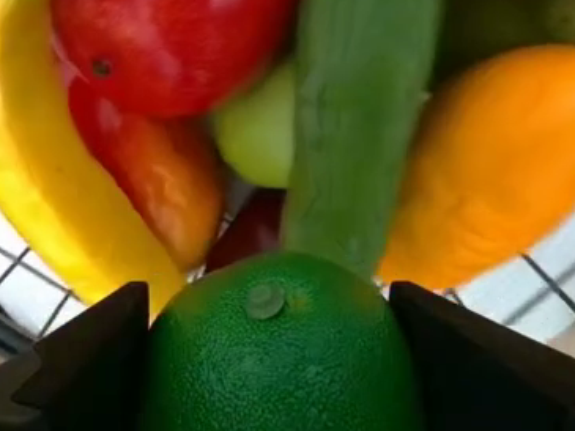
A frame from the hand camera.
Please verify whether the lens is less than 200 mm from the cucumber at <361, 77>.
yes

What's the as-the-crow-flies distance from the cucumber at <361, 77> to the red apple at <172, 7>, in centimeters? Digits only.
5.1

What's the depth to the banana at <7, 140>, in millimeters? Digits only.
133

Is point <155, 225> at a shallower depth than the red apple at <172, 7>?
no

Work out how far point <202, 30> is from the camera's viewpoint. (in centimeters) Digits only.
13.2

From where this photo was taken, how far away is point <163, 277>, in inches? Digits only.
7.5

